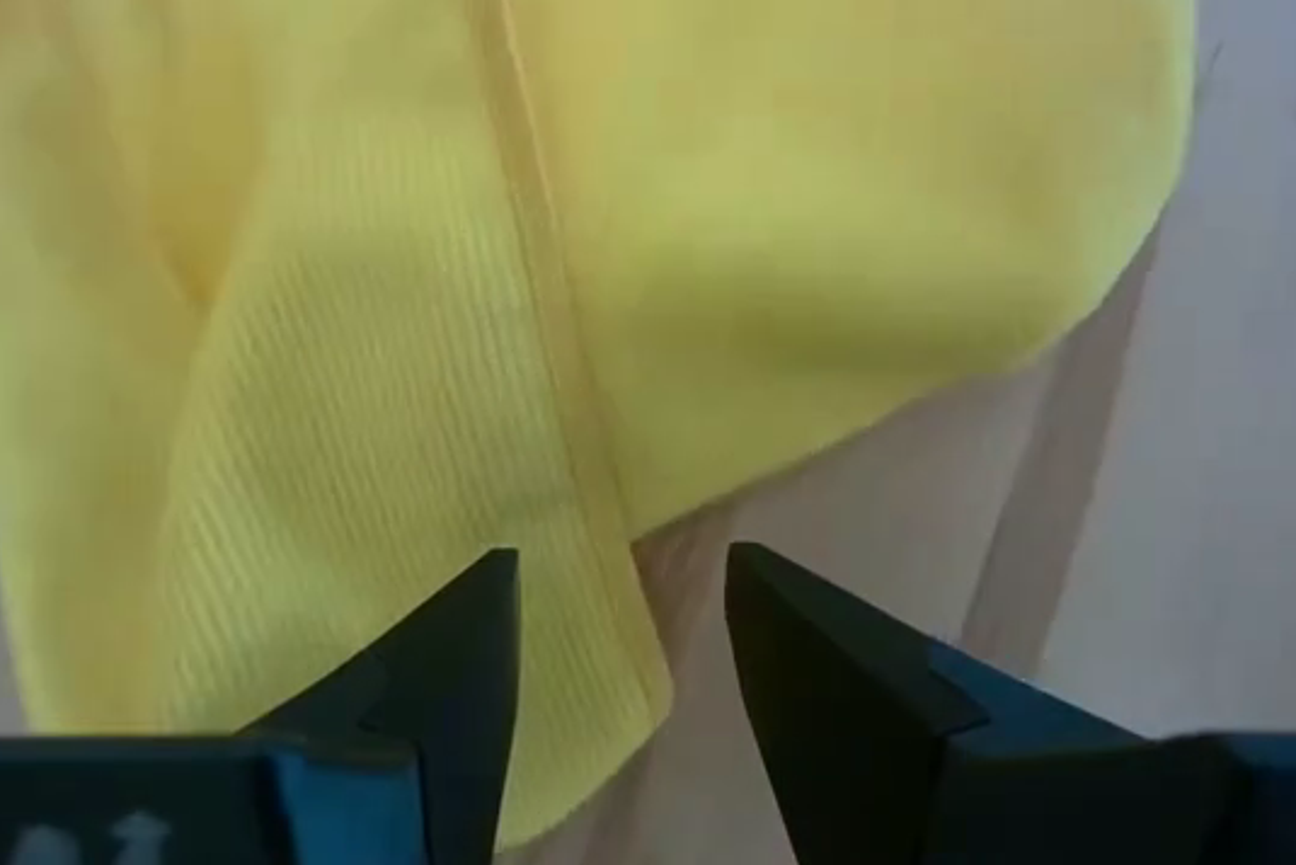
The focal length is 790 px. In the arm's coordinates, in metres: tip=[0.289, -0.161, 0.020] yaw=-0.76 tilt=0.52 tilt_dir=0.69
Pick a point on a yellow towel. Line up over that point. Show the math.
Yellow towel: pixel (439, 275)
Spot straight below the gripper: (607, 581)
Gap right in the image ~ -0.026 m
Gap up in the image ~ 0.045 m
Image right, in the arm's axes = (cos(yaw), sin(yaw)) = (cos(-0.76), sin(-0.76)) = (0.725, -0.689)
Image up, in the arm's axes = (-sin(yaw), cos(yaw)) = (0.689, 0.725)
Move = gap right * image right + gap up * image up = -0.026 * (0.725, -0.689) + 0.045 * (0.689, 0.725) = (0.012, 0.051) m
New position = tip + move = (0.289, -0.161) + (0.012, 0.051) = (0.301, -0.110) m
Length of the move = sqrt(0.012**2 + 0.051**2) = 0.052 m
Lined up before moving (within 0.02 m)? 0.052 >= 0.02, so no
